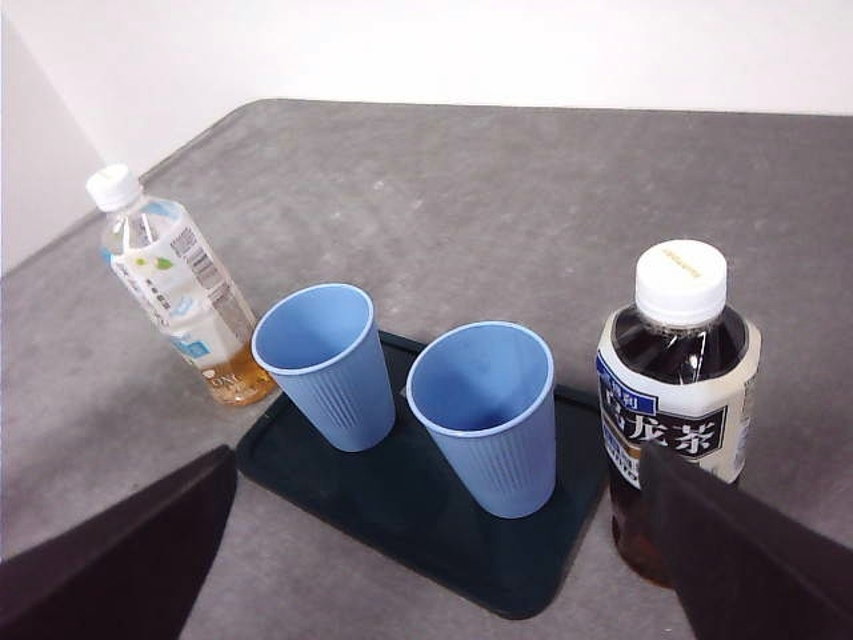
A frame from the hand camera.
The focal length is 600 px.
Input: How much jaw opening does the bottle @ (155, 247) require in inches? Just the number.
Output: 2.4
Input: I'd like the real length of the bottle @ (155, 247), please. I need it in inches. Just the number.
Output: 8.2
Input: Say the depth of the bottle @ (155, 247). I need it in inches. Just the number.
Output: 15.9
